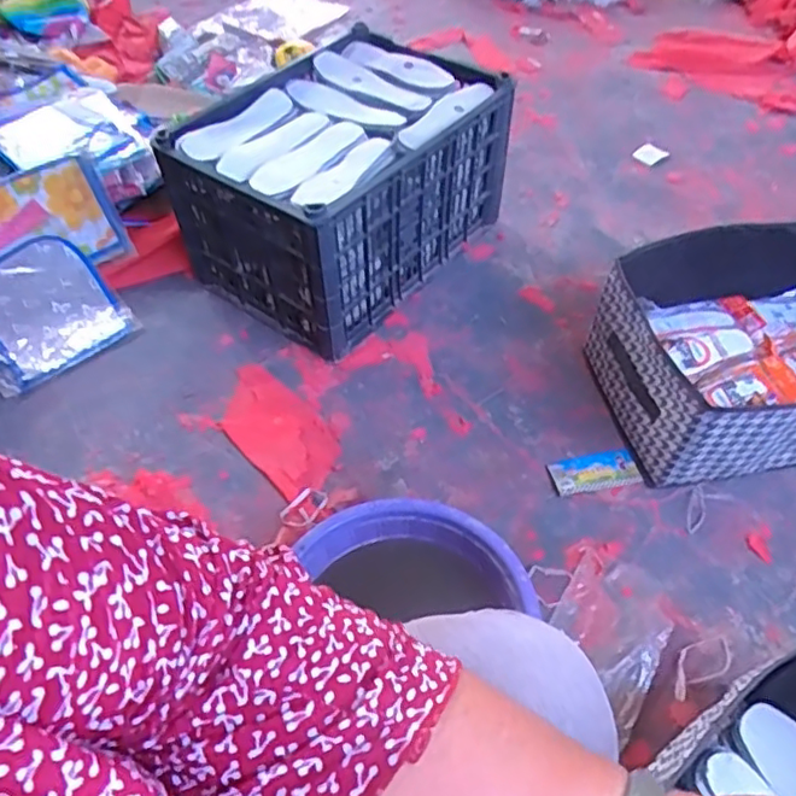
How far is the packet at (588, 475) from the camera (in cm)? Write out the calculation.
Opposite edges: (551, 481), (636, 464)
Actual size ≈ 12.1 cm
Apparent size = √((636 - 551)² + (481 - 464)²) = 87 px
Focal length ≈ 690 px
Depth = focal length · actual size / apparent size = 690 · 12.1 / 87 = 96.0 cm
